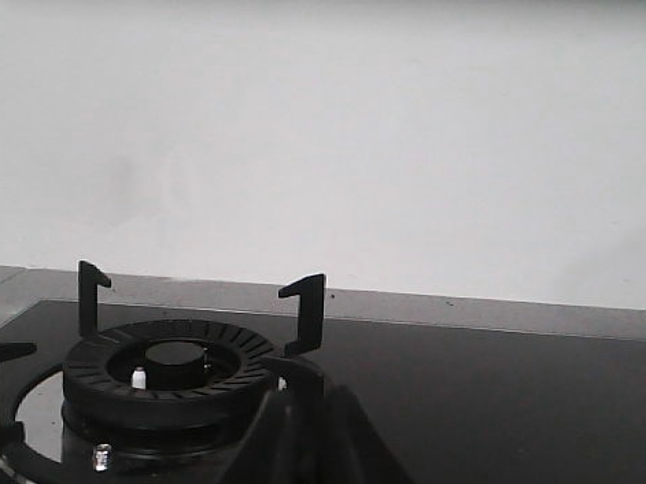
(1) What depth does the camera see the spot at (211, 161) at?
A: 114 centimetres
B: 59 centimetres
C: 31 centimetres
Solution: B: 59 centimetres
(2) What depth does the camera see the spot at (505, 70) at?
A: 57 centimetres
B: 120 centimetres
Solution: A: 57 centimetres
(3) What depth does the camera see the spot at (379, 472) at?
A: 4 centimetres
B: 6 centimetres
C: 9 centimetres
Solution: C: 9 centimetres
